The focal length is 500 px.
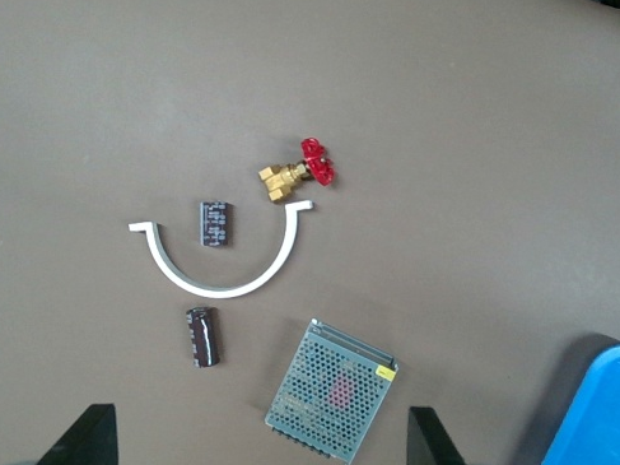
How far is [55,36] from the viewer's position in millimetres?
548

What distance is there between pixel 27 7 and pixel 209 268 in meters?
0.360

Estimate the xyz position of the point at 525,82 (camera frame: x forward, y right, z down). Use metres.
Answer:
(0.519, 0.222, -0.155)

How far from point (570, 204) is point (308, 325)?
304 millimetres

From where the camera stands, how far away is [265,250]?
1.781ft

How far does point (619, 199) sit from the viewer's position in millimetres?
518

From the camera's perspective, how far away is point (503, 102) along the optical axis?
1.711 feet

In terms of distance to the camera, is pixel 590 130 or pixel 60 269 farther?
pixel 60 269

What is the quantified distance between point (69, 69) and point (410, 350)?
492 mm

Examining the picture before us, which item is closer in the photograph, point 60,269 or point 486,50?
point 486,50

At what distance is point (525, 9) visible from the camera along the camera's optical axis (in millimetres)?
517

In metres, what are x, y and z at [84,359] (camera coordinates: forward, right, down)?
(0.560, -0.263, 0.148)

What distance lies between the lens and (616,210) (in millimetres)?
518

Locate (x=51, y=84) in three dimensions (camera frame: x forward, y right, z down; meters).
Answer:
(0.550, -0.293, -0.167)

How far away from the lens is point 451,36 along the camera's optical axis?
1.714ft

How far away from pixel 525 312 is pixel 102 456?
0.485 metres

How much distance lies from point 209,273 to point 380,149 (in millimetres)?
230

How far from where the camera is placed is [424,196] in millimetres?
530

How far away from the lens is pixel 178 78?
0.541 metres

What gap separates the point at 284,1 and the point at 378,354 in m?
0.391
